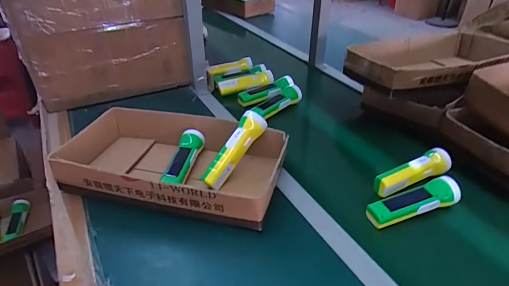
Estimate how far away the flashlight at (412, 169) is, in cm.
68.2
